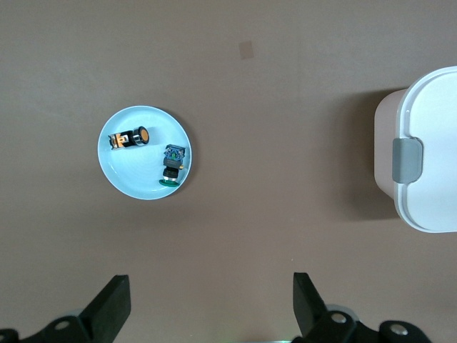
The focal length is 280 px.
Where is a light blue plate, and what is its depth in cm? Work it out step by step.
Pixel: (133, 168)
Edge pixels: (98, 152), (191, 152)
Span in pixels = 191 - 98 = 93 px
Physical span: about 18.4 cm
Depth = focal length * physical span / span in pixels = 280 * 18.4 / 93 = 55.4 cm
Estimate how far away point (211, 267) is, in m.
0.611
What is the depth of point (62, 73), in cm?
52.8
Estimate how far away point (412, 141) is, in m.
0.379
